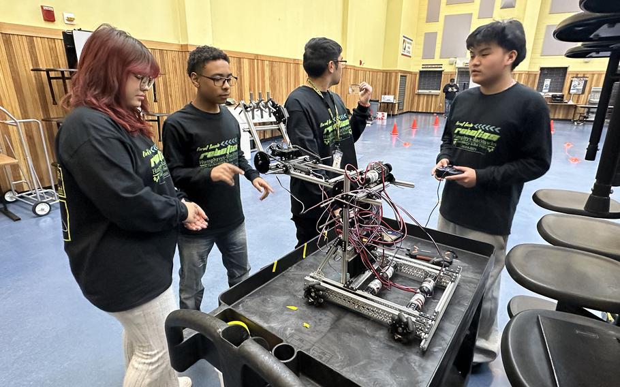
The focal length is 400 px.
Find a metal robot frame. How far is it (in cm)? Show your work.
Pixel: (341, 246)
Edges: (270, 99), (429, 341)
Size in pixels = √((429 - 270)² + (341 - 99)²) = 290 px
Real size ≈ 94.5 cm
Depth = focal length × real size / size in pixels = 400 × 94.5 / 290 = 130.3 cm
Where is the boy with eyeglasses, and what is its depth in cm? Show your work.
Pixel: (210, 174)
Edges: (199, 307), (206, 45)
Size in pixels = √((206 - 199)² + (307 - 45)²) = 262 px
Real size ≈ 123.3 cm
Depth = focal length × real size / size in pixels = 400 × 123.3 / 262 = 188.2 cm
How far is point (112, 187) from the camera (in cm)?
122.1
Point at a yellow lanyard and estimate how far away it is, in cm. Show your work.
Pixel: (329, 109)
Edges: (308, 78), (339, 141)
Size in pixels = √((339 - 308)² + (141 - 78)²) = 70 px
Real size ≈ 39.2 cm
Depth = focal length × real size / size in pixels = 400 × 39.2 / 70 = 224.0 cm
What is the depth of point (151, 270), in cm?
138.0
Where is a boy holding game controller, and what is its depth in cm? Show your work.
Pixel: (491, 156)
Edges: (477, 363), (502, 22)
Size in pixels = √((502 - 477)² + (363 - 22)²) = 342 px
Real size ≈ 155.5 cm
Depth = focal length × real size / size in pixels = 400 × 155.5 / 342 = 181.9 cm
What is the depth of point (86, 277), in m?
1.324
